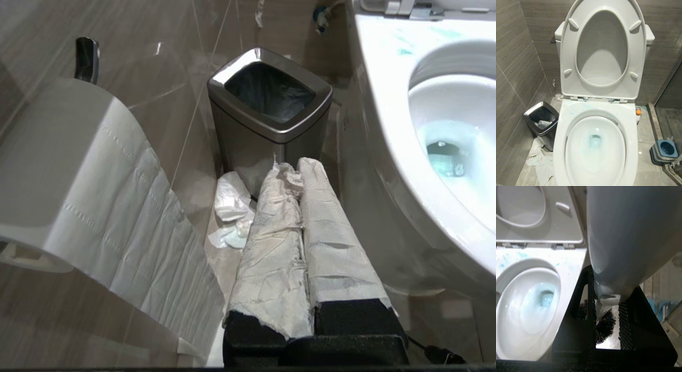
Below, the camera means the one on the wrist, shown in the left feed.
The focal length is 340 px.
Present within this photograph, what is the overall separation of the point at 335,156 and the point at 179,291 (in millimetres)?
714

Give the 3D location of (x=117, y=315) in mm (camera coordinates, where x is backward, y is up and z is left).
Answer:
(-433, -165, 166)

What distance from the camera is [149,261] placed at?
0.292 m

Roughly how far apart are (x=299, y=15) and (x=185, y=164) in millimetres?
632

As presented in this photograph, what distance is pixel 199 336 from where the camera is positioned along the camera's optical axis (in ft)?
1.762

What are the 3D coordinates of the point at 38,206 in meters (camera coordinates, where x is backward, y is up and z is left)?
(-0.173, -0.011, 0.105)

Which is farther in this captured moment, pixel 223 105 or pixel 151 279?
pixel 223 105

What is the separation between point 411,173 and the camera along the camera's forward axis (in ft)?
1.327

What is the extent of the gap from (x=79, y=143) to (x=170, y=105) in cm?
37.6

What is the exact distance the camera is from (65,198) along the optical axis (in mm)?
182

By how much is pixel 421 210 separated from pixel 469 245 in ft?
0.203

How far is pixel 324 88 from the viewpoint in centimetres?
66.7

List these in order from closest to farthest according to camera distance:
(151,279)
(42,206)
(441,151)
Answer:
(42,206)
(151,279)
(441,151)

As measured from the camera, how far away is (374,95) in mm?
481

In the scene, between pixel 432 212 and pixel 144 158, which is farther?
pixel 432 212

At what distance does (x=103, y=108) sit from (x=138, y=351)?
16.46 inches

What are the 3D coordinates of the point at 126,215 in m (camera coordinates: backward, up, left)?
(-0.240, -0.021, 0.085)

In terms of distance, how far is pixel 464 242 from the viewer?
0.353m

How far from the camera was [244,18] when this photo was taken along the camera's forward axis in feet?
3.310

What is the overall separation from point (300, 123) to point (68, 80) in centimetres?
46.1

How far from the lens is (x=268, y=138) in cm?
64.5

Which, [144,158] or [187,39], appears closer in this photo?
[144,158]

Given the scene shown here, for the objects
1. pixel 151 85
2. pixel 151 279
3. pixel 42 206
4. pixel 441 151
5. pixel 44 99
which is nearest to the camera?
pixel 42 206
